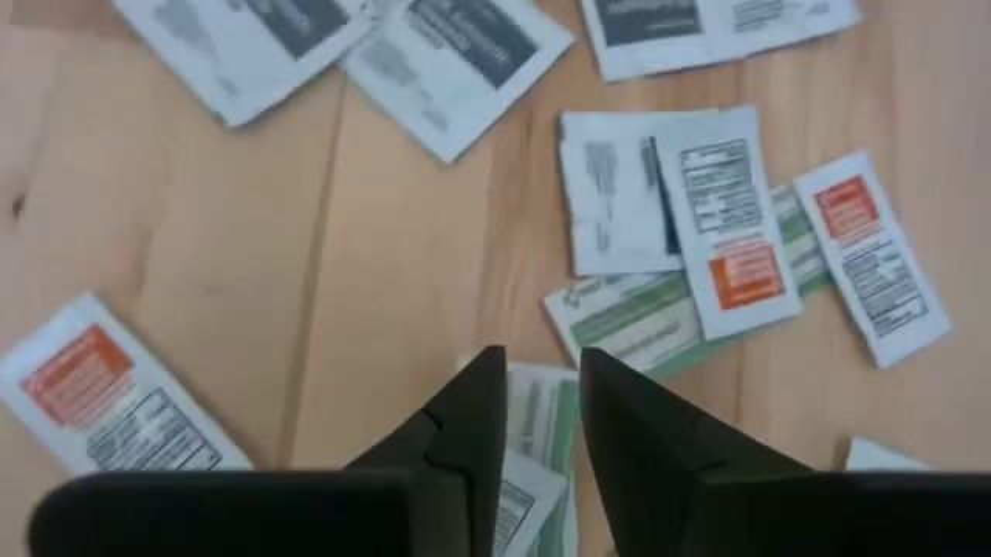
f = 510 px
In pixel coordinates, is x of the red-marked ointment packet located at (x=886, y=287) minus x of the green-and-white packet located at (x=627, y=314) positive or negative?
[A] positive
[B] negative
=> A
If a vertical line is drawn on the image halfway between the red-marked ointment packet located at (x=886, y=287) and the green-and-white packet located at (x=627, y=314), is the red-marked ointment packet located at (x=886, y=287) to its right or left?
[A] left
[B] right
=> B
